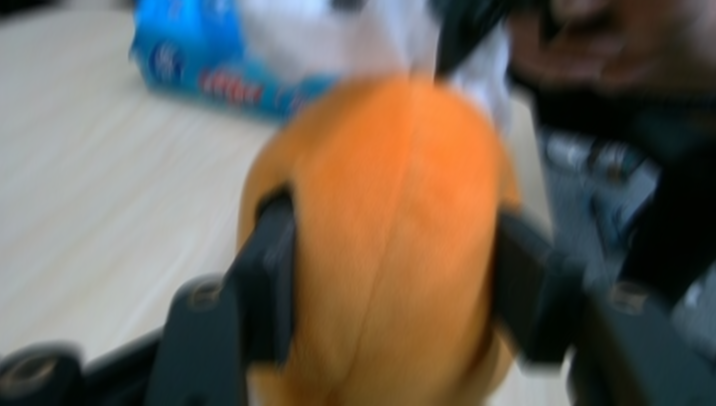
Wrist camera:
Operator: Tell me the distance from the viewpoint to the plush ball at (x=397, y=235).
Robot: approx. 76 mm
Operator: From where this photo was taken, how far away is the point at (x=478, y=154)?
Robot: approx. 88 mm
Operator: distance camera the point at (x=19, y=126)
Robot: approx. 280 mm
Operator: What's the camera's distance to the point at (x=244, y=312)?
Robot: approx. 69 mm
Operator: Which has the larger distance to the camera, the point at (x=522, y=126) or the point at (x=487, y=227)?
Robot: the point at (x=522, y=126)
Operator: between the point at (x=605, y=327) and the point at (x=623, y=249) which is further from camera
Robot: the point at (x=623, y=249)
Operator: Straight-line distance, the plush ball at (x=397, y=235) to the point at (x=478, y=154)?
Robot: approx. 30 mm
